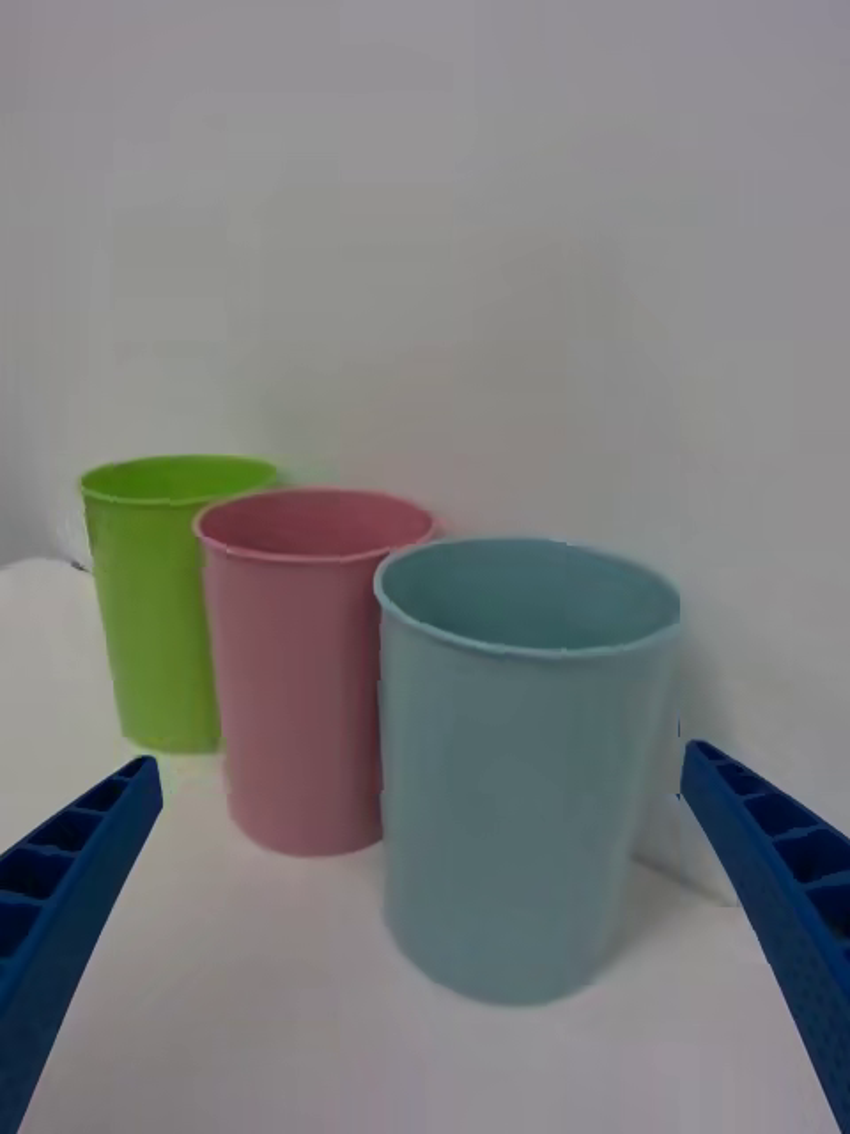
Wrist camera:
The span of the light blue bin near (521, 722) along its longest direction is 26.6 cm.
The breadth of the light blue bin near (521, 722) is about 13.9 cm.
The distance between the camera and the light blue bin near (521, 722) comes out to 31.8 cm.
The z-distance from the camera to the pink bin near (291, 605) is 41.2 cm.
